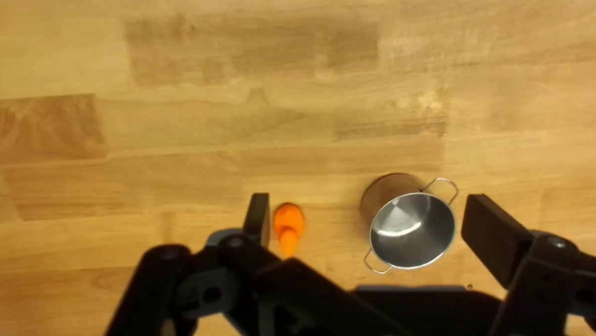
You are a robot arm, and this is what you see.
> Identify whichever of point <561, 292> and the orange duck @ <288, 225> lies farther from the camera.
orange duck @ <288, 225>
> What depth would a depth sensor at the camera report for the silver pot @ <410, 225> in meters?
0.453
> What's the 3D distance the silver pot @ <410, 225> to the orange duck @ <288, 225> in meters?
0.153
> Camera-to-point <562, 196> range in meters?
0.452
